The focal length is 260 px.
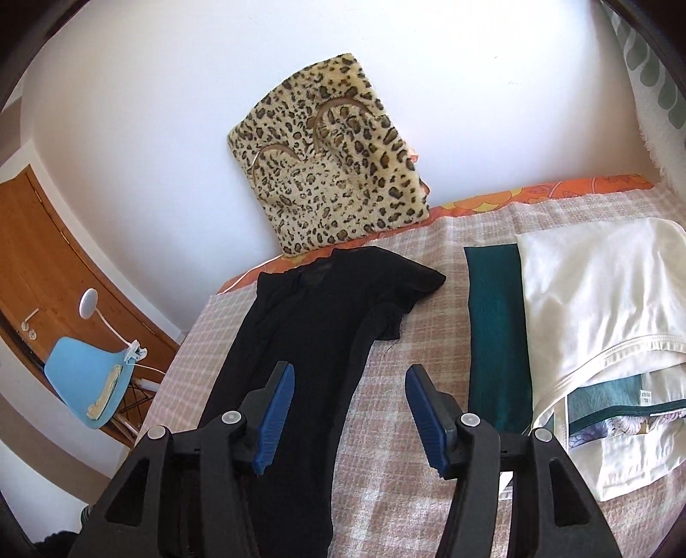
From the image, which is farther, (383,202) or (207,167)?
(207,167)

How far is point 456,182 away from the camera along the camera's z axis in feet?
1.53

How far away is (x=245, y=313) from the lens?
1.819 feet

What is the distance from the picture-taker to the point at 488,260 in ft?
0.74

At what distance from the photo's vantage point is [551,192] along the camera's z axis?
1.043ft

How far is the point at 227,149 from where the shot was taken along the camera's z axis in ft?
1.81

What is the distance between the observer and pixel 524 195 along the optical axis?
0.35 metres

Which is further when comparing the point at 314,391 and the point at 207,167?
the point at 207,167

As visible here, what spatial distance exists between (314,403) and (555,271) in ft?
0.89

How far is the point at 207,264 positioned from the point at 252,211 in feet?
1.33

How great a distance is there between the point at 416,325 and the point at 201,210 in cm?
77.9

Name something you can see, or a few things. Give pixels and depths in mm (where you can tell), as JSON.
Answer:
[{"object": "leopard cushion", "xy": [330, 171], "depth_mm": 470}, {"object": "blue chair", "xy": [86, 386]}]

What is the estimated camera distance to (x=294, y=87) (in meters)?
0.37

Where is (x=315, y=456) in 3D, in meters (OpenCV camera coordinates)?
(-0.029, 0.156, 0.225)

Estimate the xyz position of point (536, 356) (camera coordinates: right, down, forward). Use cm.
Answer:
(13.4, 4.1, 14.8)

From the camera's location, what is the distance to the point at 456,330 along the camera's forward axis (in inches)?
10.18

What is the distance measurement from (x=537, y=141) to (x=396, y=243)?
0.36 meters

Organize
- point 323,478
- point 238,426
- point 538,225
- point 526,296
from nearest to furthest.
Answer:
point 238,426 < point 526,296 < point 323,478 < point 538,225
